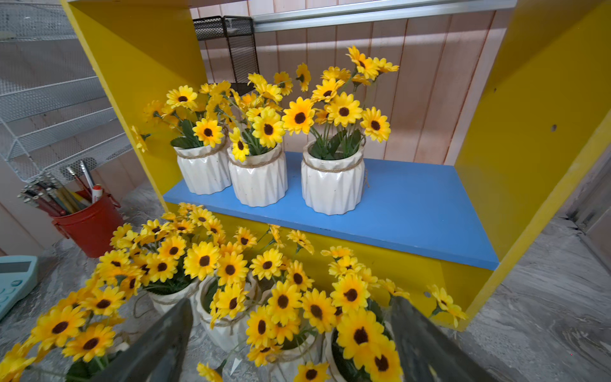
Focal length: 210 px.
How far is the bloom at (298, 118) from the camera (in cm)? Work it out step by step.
Actual span ≈ 3.3 cm
Edge pixels: (296, 99), (300, 132)
Span in the image = √((300 - 296)² + (132 - 99)²) = 33 px
Depth = focal length · actual span / span in the image = 210 · 3.3 / 33 = 21.0 cm
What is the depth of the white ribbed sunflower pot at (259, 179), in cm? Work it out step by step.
Actual span ≈ 8.6 cm
Edge pixels: (230, 178), (286, 173)
Span in the image = √((286 - 230)² + (178 - 173)²) = 56 px
Depth = focal length · actual span / span in the image = 210 · 8.6 / 56 = 32.2 cm
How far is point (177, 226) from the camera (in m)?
0.324
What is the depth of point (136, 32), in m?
0.300
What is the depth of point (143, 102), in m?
0.325
